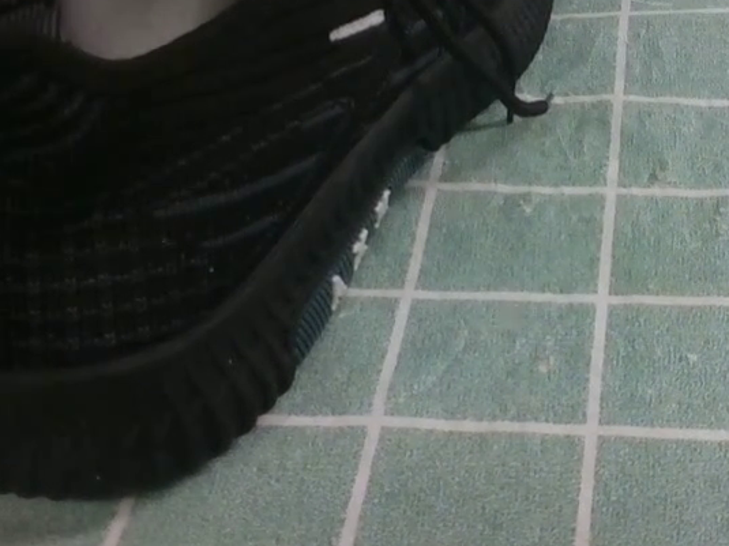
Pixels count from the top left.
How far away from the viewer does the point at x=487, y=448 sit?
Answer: 27.6 cm
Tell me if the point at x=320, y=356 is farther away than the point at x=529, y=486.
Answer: yes
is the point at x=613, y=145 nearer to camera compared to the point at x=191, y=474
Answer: no
